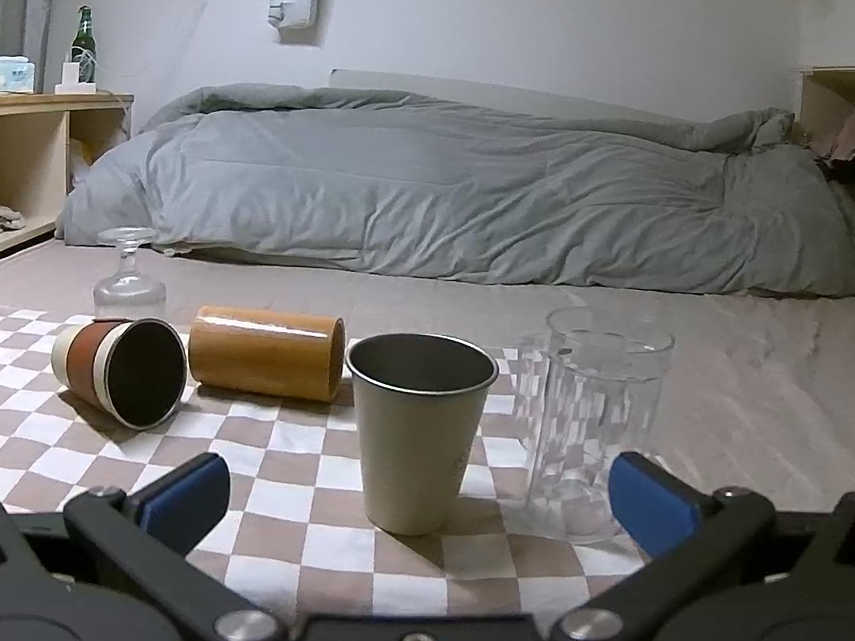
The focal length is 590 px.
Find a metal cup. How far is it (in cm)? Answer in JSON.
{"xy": [418, 427], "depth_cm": 29.7}
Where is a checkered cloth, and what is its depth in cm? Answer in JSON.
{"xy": [293, 474], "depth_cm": 37.8}
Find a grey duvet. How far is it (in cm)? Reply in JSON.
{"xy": [452, 190], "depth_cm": 119.1}
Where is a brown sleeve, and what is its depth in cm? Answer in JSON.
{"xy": [84, 361], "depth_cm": 38.7}
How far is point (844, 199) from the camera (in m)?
1.296
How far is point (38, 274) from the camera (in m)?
0.870
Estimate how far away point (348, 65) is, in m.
1.422
